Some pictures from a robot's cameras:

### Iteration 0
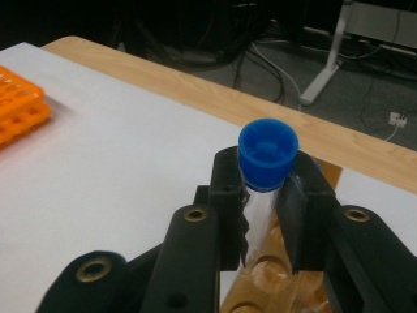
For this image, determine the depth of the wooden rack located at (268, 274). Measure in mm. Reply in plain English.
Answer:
The wooden rack located at (268, 274) is at a depth of 165mm.
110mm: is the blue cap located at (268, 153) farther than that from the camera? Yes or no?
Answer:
No
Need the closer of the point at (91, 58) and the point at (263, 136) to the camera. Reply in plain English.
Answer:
Out of the point at (91, 58) and the point at (263, 136), closest to the camera is the point at (263, 136).
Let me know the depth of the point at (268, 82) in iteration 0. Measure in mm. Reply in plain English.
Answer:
The distance from the camera to the point at (268, 82) in iteration 0 is 1579mm.

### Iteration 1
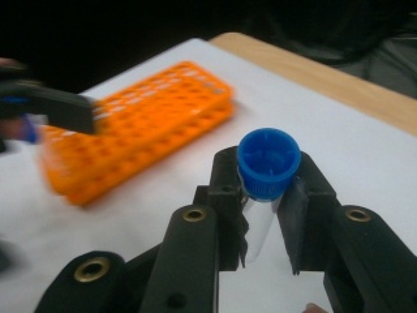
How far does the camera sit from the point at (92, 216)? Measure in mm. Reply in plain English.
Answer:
From the lens, the point at (92, 216) is about 332mm away.
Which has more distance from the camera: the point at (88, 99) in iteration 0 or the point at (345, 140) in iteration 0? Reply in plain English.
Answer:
Comparing how far the point at (345, 140) in iteration 0 and the point at (88, 99) in iteration 0 are from the camera, the farther is the point at (88, 99) in iteration 0.
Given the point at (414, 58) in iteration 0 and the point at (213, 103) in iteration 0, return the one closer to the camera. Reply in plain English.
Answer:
From the camera's viewpoint, the closer of the point at (414, 58) in iteration 0 and the point at (213, 103) in iteration 0 is the point at (213, 103) in iteration 0.
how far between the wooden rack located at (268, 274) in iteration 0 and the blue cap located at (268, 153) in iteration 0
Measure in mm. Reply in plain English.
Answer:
In the real scene, the wooden rack located at (268, 274) in iteration 0 and the blue cap located at (268, 153) in iteration 0 are separated by 110mm, point to point.
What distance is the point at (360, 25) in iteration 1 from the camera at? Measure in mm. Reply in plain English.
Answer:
Relative to the camera, the point at (360, 25) in iteration 1 sits at a depth of 1346mm.
